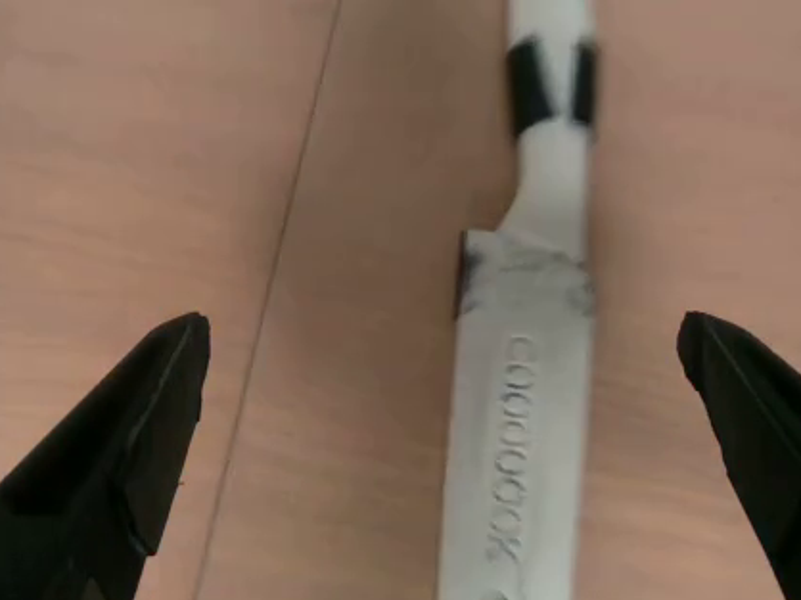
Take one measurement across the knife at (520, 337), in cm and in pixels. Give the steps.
True size ≈ 4.5 cm
Opposite edges: (456, 333), (590, 343)
Apparent size = sqrt((590 - 456)^2 + (343 - 333)^2) = 134 px
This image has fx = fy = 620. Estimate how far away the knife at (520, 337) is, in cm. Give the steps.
Distance from the camera = focal length * true size / apparent size = 620 * 4.5 / 134 = 20.8 cm
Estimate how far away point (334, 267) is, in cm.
22.6
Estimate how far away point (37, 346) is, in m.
0.22
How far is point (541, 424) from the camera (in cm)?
19.9
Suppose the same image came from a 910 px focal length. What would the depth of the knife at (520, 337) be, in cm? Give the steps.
Distance from the camera = focal length * true size / apparent size = 910 * 4.5 / 134 = 30.6 cm
